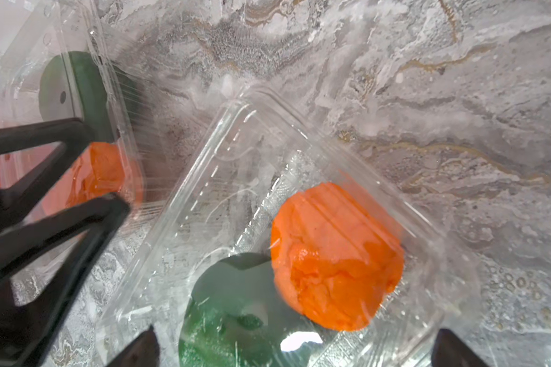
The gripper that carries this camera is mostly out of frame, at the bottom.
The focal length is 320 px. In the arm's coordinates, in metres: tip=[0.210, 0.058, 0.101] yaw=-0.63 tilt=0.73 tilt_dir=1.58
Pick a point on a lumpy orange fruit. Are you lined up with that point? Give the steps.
Lumpy orange fruit: at (335, 252)
Spot straight below the gripper: (340, 307)
Error right in the image ~ -0.001 m
Error up in the image ~ 0.022 m
Image right, in the arm's axes = (cos(yaw), sin(yaw)) = (cos(-0.63), sin(-0.63)) = (0.808, -0.589)
Image up, in the arm's axes = (-sin(yaw), cos(yaw)) = (0.589, 0.808)
Move = error right * image right + error up * image up = -0.001 * (0.808, -0.589) + 0.022 * (0.589, 0.808) = (0.012, 0.018) m
New position = tip + move = (0.210, 0.058) + (0.012, 0.018) = (0.222, 0.076) m
Length of the move = sqrt(0.012**2 + 0.018**2) = 0.022 m
Lined up (within 0.02 m)? 0.022 >= 0.02, so no
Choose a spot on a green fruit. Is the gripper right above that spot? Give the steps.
Green fruit: at (248, 343)
Spot straight below the gripper: (340, 307)
Error right in the image ~ -0.040 m
Error up in the image ~ -0.018 m
Image right, in the arm's axes = (cos(yaw), sin(yaw)) = (cos(-0.63), sin(-0.63)) = (0.808, -0.589)
Image up, in the arm's axes = (-sin(yaw), cos(yaw)) = (0.589, 0.808)
Move = error right * image right + error up * image up = -0.040 * (0.808, -0.589) + (-0.018) * (0.589, 0.808) = (-0.043, 0.009) m
New position = tip + move = (0.210, 0.058) + (-0.043, 0.009) = (0.167, 0.067) m
Length of the move = sqrt((-0.043)**2 + 0.009**2) = 0.044 m
Lined up (within 0.02 m)? 0.044 >= 0.02, so no
